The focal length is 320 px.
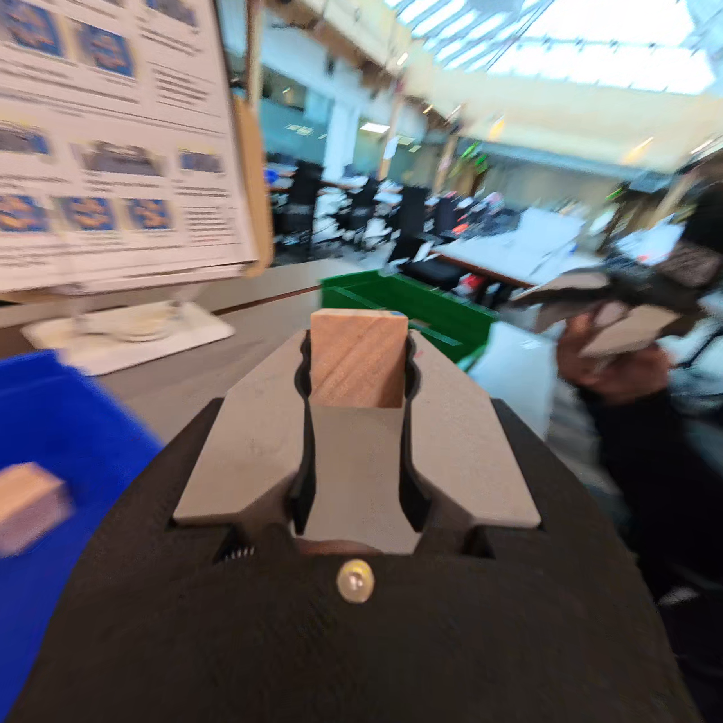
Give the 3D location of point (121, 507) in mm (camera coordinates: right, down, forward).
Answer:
(-49, 29, 64)

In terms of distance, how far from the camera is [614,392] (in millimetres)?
337

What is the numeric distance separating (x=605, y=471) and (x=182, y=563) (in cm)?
49.9

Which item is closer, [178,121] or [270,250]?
[178,121]

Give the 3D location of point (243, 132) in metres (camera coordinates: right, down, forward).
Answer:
(-0.163, -0.316, 0.431)

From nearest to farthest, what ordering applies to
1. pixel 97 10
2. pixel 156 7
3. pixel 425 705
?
1. pixel 425 705
2. pixel 97 10
3. pixel 156 7

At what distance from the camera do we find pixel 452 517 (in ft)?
0.214

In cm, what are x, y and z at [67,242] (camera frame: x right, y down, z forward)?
(-28.9, -11.8, 30.7)

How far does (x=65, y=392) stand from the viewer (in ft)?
0.895

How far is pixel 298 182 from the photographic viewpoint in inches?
113.93

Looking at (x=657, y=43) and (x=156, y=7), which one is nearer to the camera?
(x=156, y=7)

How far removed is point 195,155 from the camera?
38.9 cm

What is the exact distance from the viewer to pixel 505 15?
3.482 m

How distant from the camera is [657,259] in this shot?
398.9 cm

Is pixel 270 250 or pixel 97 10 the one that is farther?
pixel 270 250

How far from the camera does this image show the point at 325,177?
363.9 cm

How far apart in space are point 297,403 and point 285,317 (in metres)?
0.571

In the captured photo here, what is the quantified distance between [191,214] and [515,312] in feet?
12.055

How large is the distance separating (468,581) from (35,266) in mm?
418

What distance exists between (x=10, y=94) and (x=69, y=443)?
0.307 m

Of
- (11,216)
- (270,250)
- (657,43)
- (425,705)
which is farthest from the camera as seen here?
(657,43)

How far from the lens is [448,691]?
0.040 metres

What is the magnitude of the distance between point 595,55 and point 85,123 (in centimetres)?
737.6
